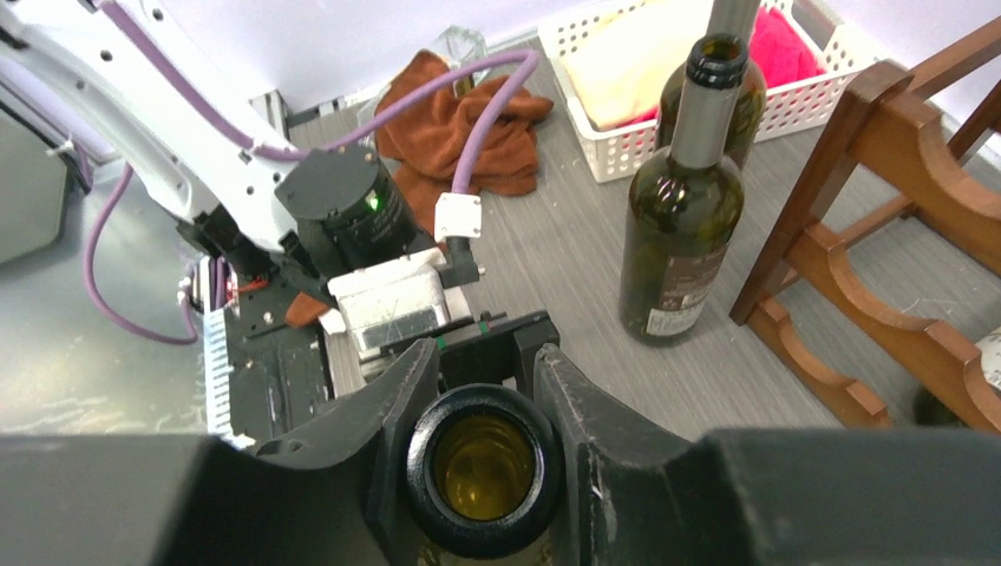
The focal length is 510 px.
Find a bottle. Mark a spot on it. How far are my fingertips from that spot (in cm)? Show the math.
Where the fingertips would meet: at (483, 351), depth ≈ 14.9 cm
Bottle: at (686, 191), depth ≈ 30.7 cm
Ahead = object depth − fingertip depth = 30.7 − 14.9 = 15.8 cm
Right of the fingertips ≈ 11.9 cm
Down from the fingertips ≈ -7.7 cm
Straight-line distance = √(ahead² + right² + down²) = √(15.8² + 11.9² + (-7.7)²) = 21.2 cm
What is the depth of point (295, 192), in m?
0.271
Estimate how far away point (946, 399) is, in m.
0.302
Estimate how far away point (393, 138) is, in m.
0.587
